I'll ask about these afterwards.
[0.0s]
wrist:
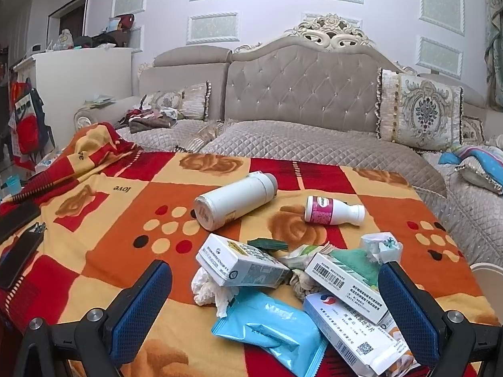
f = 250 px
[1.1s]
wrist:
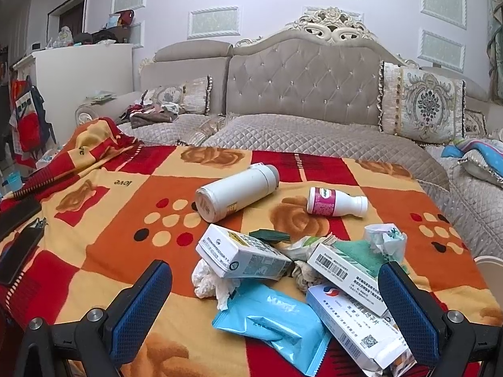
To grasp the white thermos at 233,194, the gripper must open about 0.062 meters.
